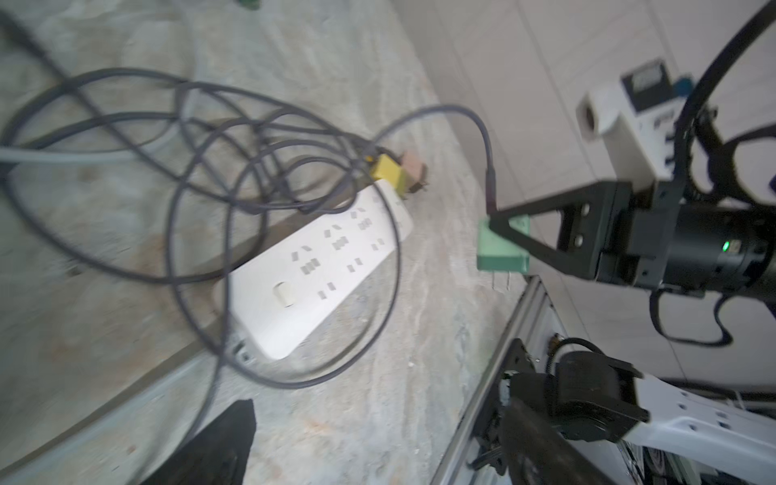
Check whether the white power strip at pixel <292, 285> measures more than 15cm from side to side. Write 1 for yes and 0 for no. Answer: 0
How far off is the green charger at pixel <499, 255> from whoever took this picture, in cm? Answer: 24.4cm.
